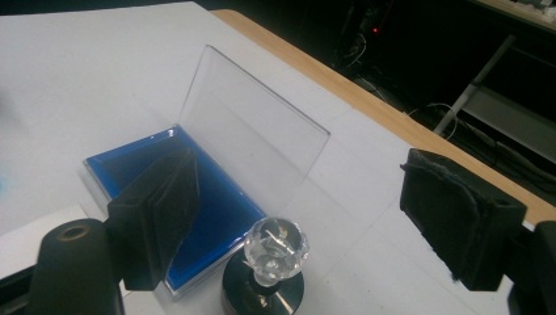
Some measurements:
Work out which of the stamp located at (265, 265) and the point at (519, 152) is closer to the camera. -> the stamp located at (265, 265)
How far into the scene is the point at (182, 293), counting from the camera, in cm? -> 18.6 centimeters
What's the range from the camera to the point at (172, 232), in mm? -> 77 millimeters
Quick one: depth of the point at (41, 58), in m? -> 0.331 meters
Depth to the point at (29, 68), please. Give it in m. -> 0.314 meters
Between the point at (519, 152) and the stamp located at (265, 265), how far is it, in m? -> 1.777 meters
